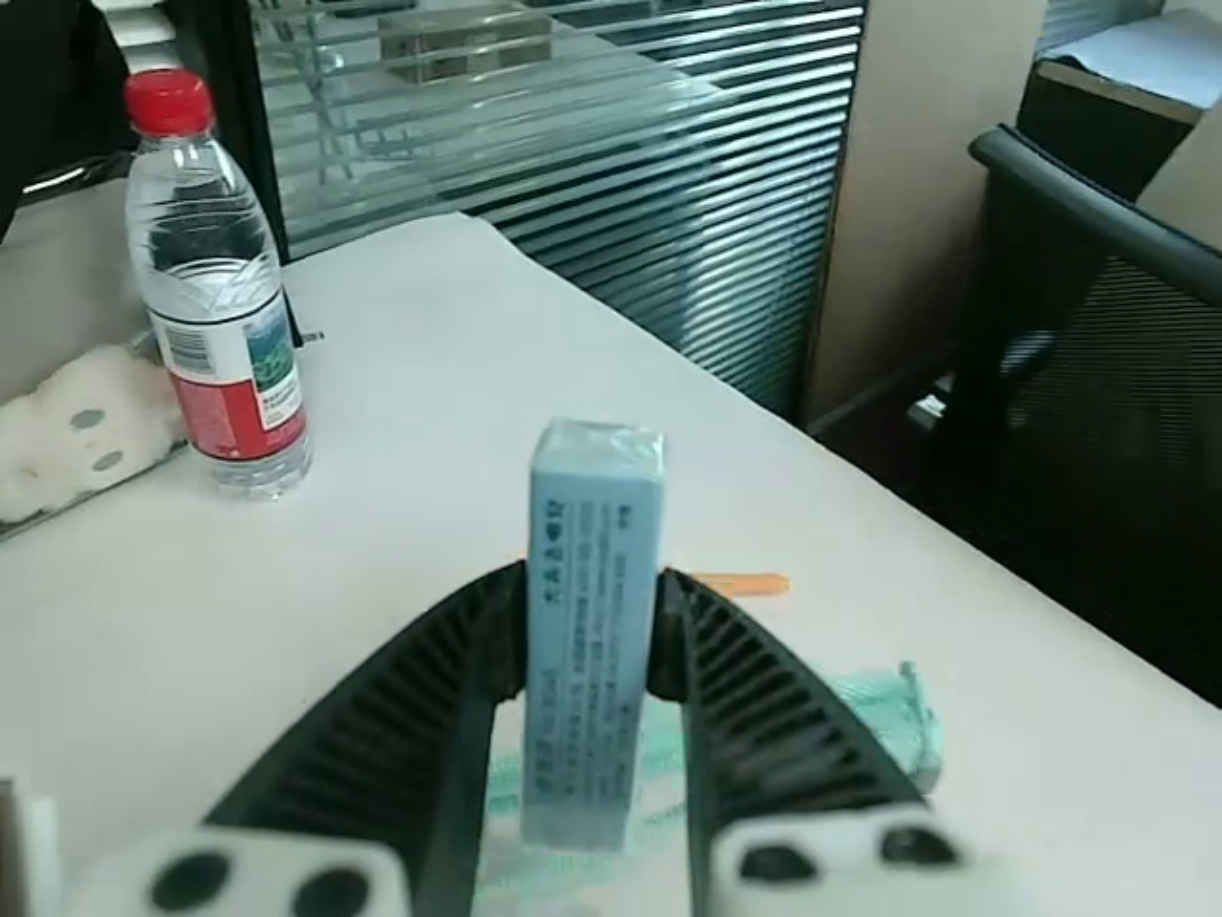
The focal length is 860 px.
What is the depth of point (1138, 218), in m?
0.531
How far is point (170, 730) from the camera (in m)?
0.387
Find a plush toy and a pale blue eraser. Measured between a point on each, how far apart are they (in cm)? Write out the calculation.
Plush toy: pixel (77, 430), depth ≈ 44.8 cm
Pale blue eraser: pixel (589, 633), depth ≈ 12.7 cm
Gap in the image plane ≈ 28.3 cm
Depth gap = 44.8 - 12.7 = 32.1 cm
Total distance = sqrt(gap in the image plane^2 + depth gap^2) = sqrt(28.3^2 + 32.1^2) = 42.8 cm
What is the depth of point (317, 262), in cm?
69.5
